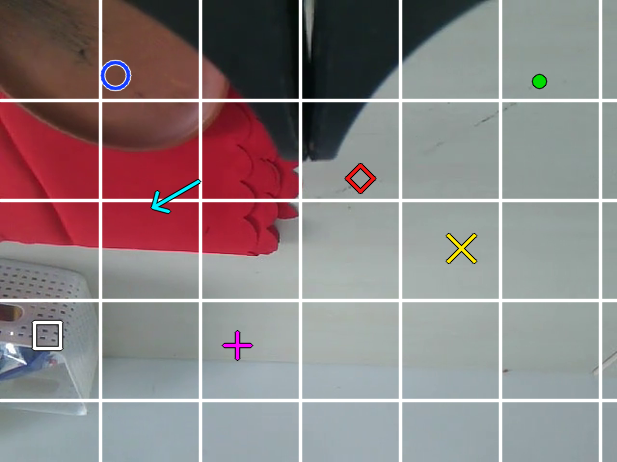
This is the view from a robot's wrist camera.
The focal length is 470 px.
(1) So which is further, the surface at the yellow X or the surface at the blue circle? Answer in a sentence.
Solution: From the camera's viewpoint, the farther of the surface at the yellow X and the surface at the blue circle is the surface at the yellow X.
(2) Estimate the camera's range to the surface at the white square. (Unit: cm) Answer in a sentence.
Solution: The surface at the white square is at a depth of 43.4 cm.
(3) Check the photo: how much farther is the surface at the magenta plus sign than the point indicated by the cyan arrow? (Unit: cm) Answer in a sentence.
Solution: From the viewpoint, the surface at the magenta plus sign is farther than the point indicated by the cyan arrow by approximately 21.5 cm.
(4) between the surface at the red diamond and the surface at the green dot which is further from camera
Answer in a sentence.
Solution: Of the surface at the red diamond and the surface at the green dot, the more remote from the camera is the surface at the red diamond.
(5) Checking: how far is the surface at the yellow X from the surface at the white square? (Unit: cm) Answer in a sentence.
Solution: The surface at the yellow X and the surface at the white square sit about 38.1 cm from each other.
